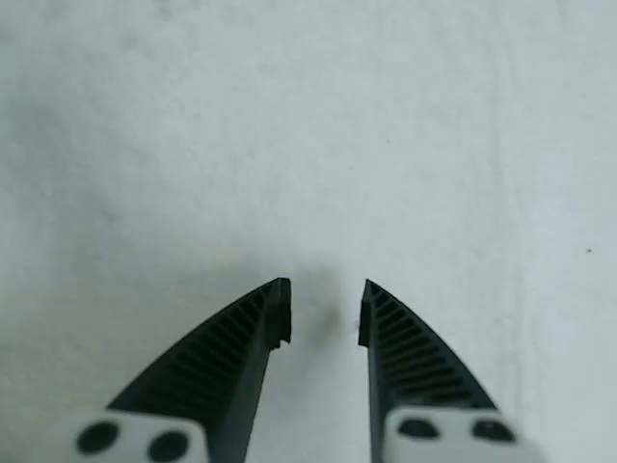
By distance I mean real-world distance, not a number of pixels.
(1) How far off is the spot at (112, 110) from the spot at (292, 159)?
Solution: About 61 millimeters.
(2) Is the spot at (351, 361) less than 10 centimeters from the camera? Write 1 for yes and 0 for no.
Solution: 0
